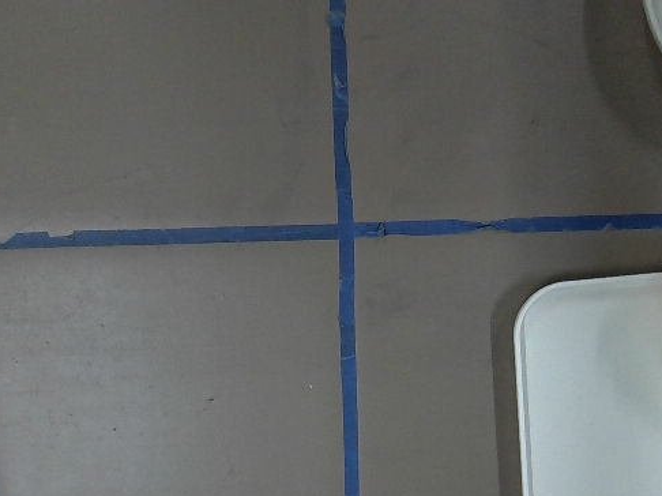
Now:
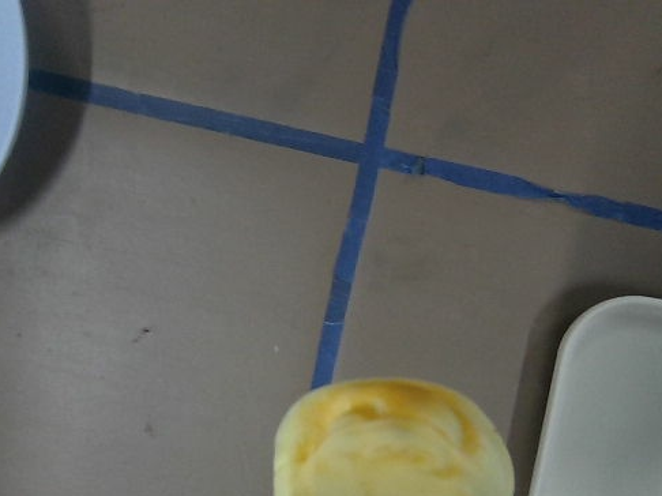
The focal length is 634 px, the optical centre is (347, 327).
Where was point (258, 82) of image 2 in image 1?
[250, 199]
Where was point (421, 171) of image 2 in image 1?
[384, 232]
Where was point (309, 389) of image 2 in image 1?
[342, 410]
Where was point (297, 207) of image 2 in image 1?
[301, 281]
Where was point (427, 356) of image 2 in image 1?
[422, 363]
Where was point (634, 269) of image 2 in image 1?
[551, 263]
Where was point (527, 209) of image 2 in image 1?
[466, 240]
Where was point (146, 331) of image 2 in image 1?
[211, 400]
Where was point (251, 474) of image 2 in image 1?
[316, 484]
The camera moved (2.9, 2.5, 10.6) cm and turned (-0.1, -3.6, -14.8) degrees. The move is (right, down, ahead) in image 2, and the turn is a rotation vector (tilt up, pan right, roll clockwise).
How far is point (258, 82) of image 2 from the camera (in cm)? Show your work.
In image 1: (250, 199)
Lens distortion: small
Corrected for the turn = (250, 199) rotated by (0.1, 3.6, 14.8) degrees = (326, 183)
Parallax in y = 183 - 82 = 101 px
Pixels from centre = 183 - 327 = -144 px
Depth = (focal length * move down - pixels from centre * move ahead) / parallax = (634 * 2.5 - (-144) * 10.6) / 101 = (1585 - (-1526.4)) / 101 = 3111.4 / 101 = 30.8 cm
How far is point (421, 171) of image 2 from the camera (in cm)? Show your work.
In image 1: (384, 232)
Lens distortion: small
Corrected for the turn = (384, 232) rotated by (0.1, 3.6, 14.8) degrees = (447, 248)
Parallax in y = 248 - 171 = 77 px
Pixels from centre = 248 - 327 = -79 px
Depth = (focal length * move down - pixels from centre * move ahead) / parallax = (634 * 2.5 - (-79) * 10.6) / 77 = (1585 - (-837.4)) / 77 = 2422.4 / 77 = 31.5 cm
